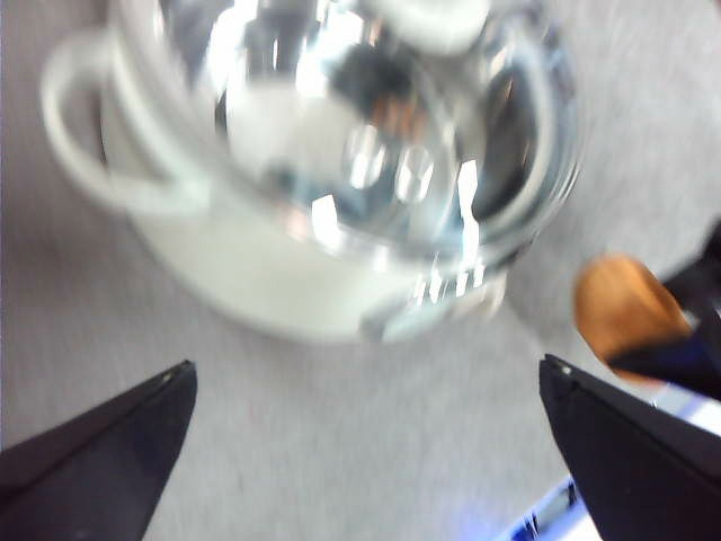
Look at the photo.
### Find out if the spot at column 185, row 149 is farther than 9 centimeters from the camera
yes

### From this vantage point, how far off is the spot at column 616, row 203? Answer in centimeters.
50.5 centimeters

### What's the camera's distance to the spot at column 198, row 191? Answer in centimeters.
20.2 centimeters

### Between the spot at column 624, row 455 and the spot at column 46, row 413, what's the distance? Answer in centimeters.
26.9 centimeters

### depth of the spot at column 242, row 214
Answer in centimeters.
20.4 centimeters

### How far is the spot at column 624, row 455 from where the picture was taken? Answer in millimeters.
98 millimeters

